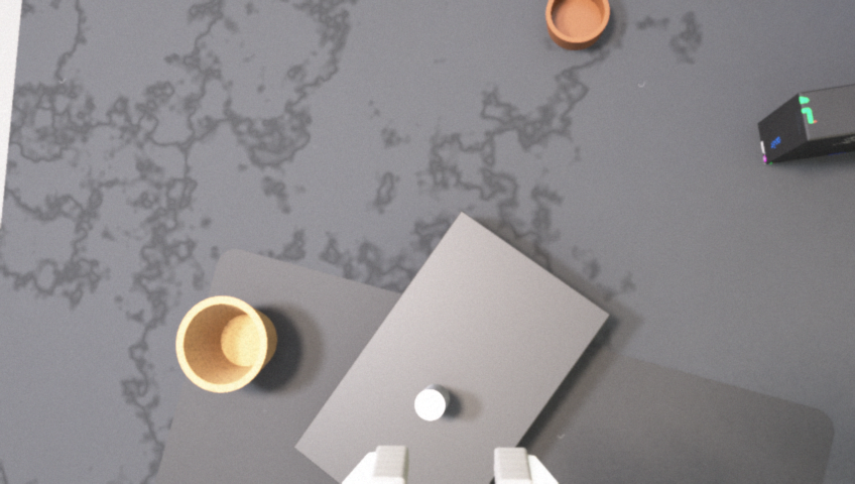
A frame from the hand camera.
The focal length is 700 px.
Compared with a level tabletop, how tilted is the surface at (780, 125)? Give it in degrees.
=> 90
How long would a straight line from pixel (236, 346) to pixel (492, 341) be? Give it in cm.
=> 14.5
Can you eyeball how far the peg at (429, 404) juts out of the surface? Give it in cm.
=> 2.3
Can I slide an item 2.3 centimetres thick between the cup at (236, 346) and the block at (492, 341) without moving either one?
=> Yes.
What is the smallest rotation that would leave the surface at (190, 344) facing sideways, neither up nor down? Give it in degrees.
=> 11
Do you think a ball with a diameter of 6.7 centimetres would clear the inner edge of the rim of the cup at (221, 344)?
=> No.
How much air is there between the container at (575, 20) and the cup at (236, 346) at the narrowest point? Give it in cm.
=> 21.3
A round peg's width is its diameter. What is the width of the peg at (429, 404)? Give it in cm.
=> 1.4
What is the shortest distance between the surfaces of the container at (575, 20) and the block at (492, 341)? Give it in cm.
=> 10.6
